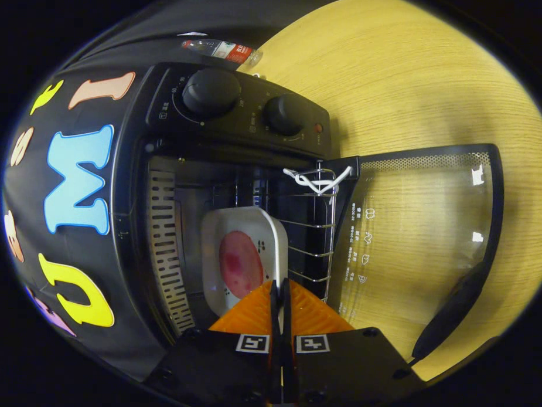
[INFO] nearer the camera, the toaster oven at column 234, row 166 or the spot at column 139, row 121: the spot at column 139, row 121
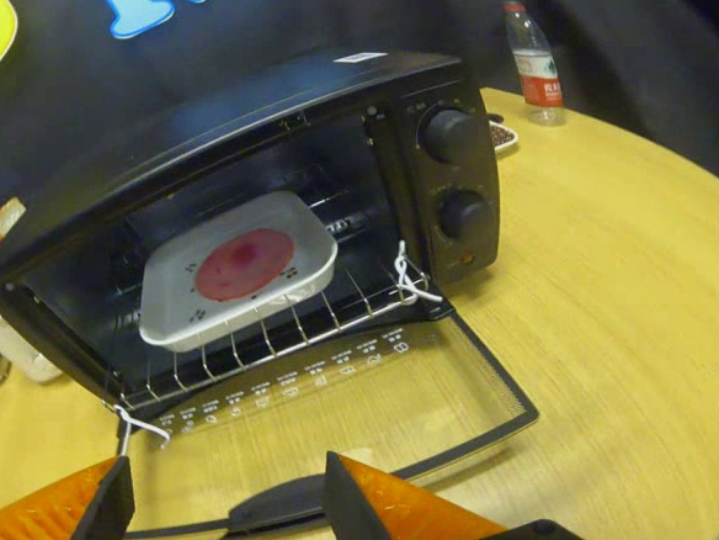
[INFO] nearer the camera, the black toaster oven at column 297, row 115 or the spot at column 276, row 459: the black toaster oven at column 297, row 115
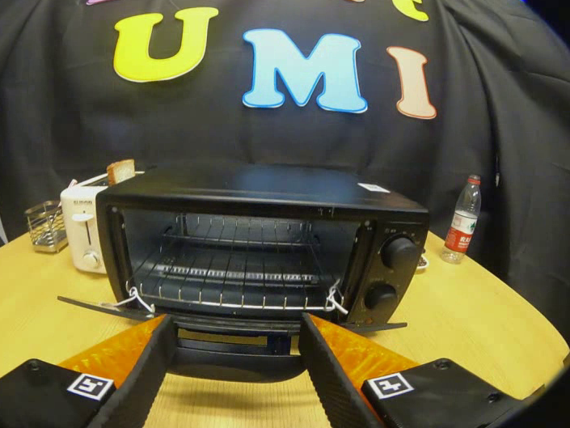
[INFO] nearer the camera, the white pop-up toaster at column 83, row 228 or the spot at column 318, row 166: the white pop-up toaster at column 83, row 228
